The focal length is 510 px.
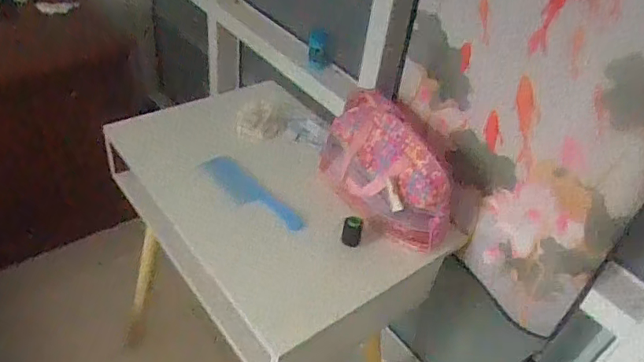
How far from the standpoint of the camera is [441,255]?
0.816 m

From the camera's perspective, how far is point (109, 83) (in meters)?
1.765

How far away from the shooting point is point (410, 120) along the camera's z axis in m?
0.792

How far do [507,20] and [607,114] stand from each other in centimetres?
16.8

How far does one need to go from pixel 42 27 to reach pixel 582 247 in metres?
1.607

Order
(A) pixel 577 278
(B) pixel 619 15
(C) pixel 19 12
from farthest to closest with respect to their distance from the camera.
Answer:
(C) pixel 19 12 > (A) pixel 577 278 > (B) pixel 619 15

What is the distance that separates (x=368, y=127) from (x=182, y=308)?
68.2cm

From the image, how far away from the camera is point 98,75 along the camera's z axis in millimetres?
1670

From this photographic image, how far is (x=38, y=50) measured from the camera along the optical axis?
1616mm

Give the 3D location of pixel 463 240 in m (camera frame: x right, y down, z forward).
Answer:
(0.228, 0.096, 0.820)

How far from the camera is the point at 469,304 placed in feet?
4.018

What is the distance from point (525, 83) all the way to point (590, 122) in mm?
92

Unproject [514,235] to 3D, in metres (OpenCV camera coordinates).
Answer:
(0.294, 0.084, 0.777)

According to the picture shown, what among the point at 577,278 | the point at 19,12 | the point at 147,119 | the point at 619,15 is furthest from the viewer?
the point at 19,12

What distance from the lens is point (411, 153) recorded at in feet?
2.398

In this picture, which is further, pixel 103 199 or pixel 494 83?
pixel 103 199

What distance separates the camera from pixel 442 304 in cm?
123.0

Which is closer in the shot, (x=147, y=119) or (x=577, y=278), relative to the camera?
(x=577, y=278)

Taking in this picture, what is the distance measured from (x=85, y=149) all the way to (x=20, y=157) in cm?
21.9

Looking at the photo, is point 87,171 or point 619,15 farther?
point 87,171

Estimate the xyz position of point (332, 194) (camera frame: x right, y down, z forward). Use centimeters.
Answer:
(1.9, 2.4, 89.9)

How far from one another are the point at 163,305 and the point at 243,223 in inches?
18.73

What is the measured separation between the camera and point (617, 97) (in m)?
0.567
